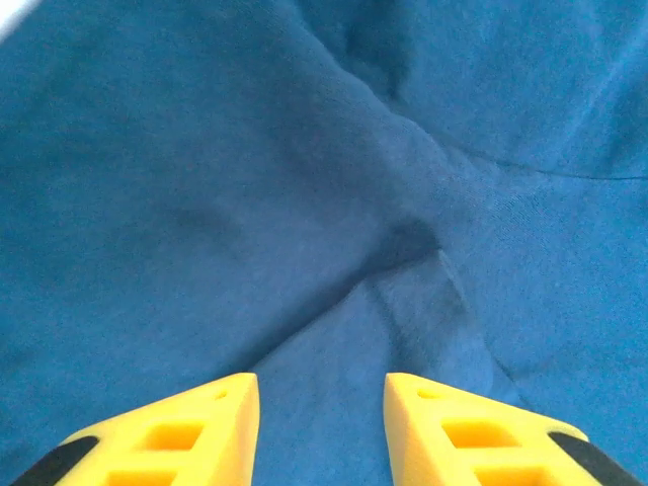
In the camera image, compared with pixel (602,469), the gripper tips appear higher.
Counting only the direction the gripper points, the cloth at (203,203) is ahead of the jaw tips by 5 cm.
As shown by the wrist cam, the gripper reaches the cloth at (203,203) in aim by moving up.
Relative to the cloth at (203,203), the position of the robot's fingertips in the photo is lower.
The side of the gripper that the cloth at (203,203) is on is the left.
